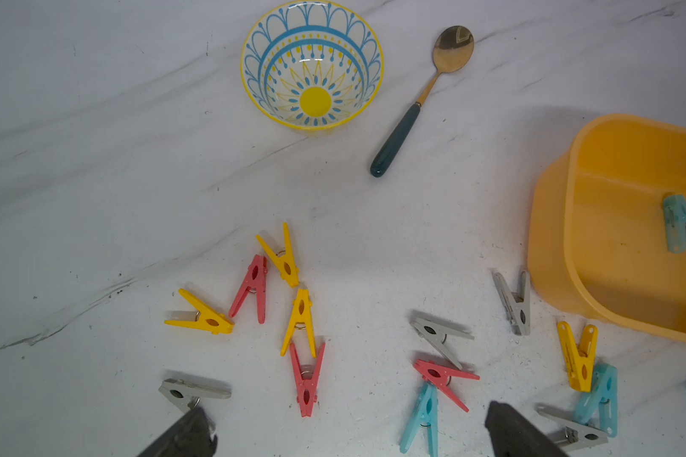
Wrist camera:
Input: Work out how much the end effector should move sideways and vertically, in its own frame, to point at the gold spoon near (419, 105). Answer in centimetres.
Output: right: 8.2 cm and up: 8.4 cm
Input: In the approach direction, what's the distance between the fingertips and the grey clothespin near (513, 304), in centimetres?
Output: 14.8 cm
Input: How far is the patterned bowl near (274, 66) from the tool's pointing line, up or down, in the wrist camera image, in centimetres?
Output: up: 11.4 cm
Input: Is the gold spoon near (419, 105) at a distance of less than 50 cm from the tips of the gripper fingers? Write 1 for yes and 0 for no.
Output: 1
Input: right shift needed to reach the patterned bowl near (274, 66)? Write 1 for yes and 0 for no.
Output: 0
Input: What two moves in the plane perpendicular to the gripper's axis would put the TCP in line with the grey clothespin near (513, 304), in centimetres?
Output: right: 15.6 cm and down: 6.5 cm
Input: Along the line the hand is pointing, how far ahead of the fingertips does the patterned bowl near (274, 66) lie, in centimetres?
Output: 25.1 cm
